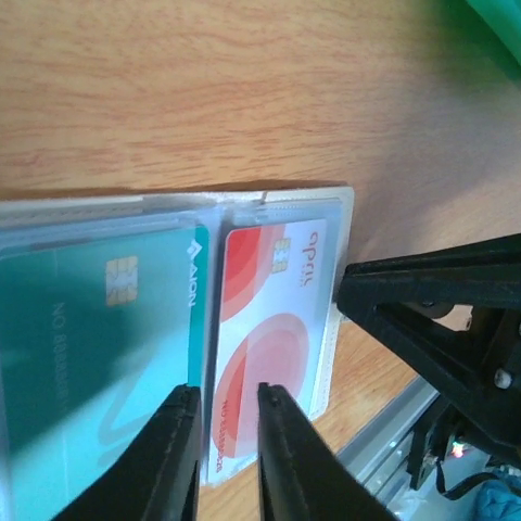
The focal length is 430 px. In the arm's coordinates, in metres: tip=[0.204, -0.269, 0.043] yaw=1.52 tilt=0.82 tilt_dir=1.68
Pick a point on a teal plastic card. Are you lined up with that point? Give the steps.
Teal plastic card: at (101, 319)
Where the gripper would land if lowered vertically: (158, 362)
Gap right in the image: about -0.015 m
Gap up in the image: about 0.018 m
Image right, in the arm's axes = (cos(yaw), sin(yaw)) = (cos(1.52), sin(1.52)) = (0.051, 0.999)
Image up, in the arm's axes = (-sin(yaw), cos(yaw)) = (-0.999, 0.051)
Move = gap right * image right + gap up * image up = -0.015 * (0.051, 0.999) + 0.018 * (-0.999, 0.051) = (-0.019, -0.014) m
Goal = tip + move = (0.204, -0.269) + (-0.019, -0.014) = (0.185, -0.283) m
Distance to move = sqrt((-0.019)^2 + (-0.014)^2) = 0.024 m
Lined up (within 0.02 m)? 0.024 >= 0.02, so no
